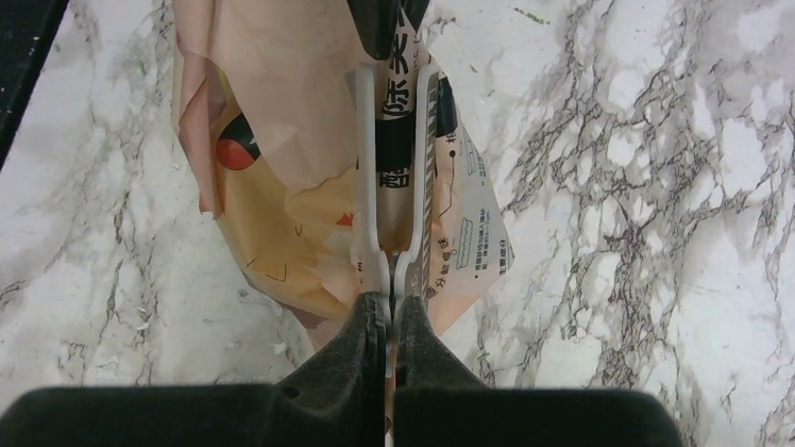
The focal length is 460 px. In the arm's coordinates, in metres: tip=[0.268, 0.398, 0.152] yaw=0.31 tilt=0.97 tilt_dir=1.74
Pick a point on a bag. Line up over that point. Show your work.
Bag: pixel (270, 55)
Where the gripper would land: (361, 297)
Error right in the picture ≈ -0.043 m
Error up in the picture ≈ 0.092 m
Picture right, in the arm's axes = (cos(yaw), sin(yaw)) = (cos(0.31), sin(0.31)) = (0.952, 0.305)
Picture up, in the arm's axes = (-sin(yaw), cos(yaw)) = (-0.305, 0.952)
Move = error right × picture right + error up × picture up = -0.043 × (0.952, 0.305) + 0.092 × (-0.305, 0.952) = (-0.069, 0.074) m
Target = tip + move = (0.268, 0.398) + (-0.069, 0.074) = (0.199, 0.472) m
Distance to move = √((-0.069)² + 0.074²) = 0.101 m
Lined up before moving (within 0.02 m)? 0.101 ≥ 0.02, so no
